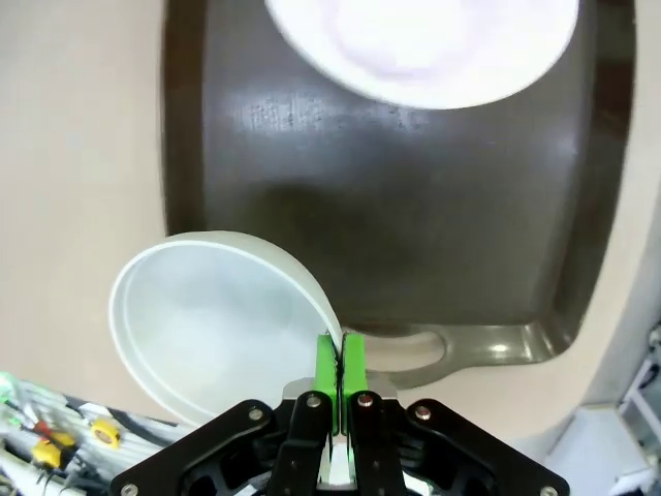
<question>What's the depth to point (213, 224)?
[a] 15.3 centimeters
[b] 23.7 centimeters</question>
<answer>[b] 23.7 centimeters</answer>
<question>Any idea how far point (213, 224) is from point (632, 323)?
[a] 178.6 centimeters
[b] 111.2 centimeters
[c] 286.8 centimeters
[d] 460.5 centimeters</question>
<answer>[a] 178.6 centimeters</answer>
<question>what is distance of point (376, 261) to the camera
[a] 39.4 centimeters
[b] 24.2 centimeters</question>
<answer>[b] 24.2 centimeters</answer>
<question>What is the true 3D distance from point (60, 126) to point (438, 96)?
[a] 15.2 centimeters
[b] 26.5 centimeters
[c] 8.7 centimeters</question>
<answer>[b] 26.5 centimeters</answer>
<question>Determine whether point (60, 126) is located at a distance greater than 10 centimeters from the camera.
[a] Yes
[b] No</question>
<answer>[a] Yes</answer>
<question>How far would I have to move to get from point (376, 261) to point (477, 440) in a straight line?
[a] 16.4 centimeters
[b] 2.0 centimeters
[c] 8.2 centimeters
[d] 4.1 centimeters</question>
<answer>[a] 16.4 centimeters</answer>
